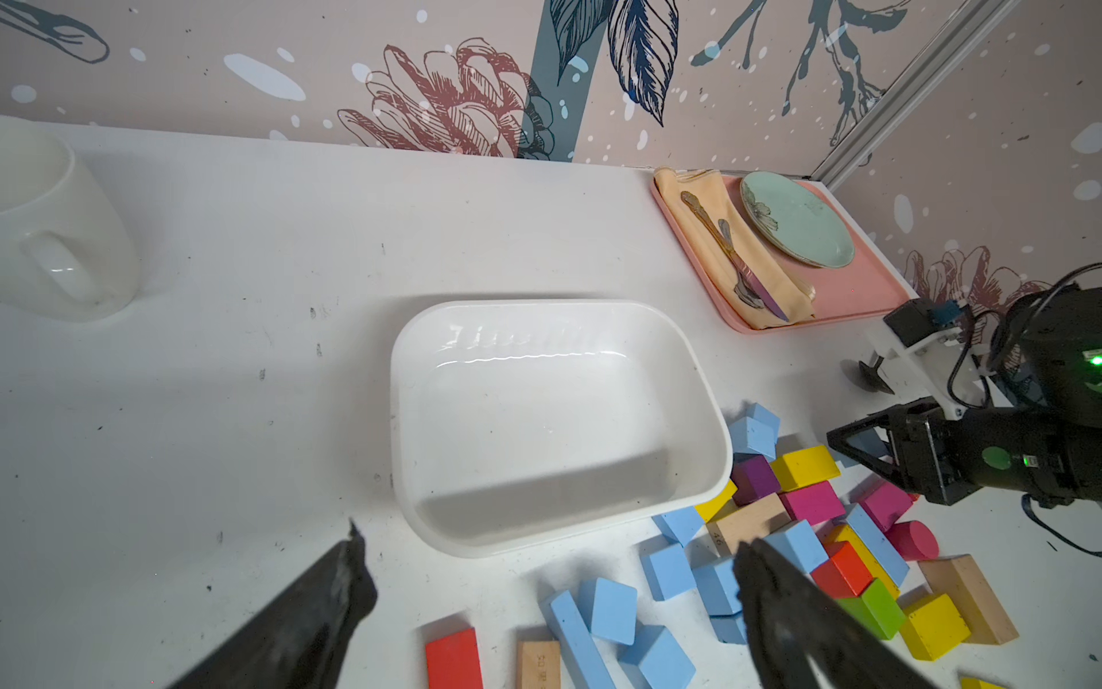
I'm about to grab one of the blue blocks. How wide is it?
4 cm
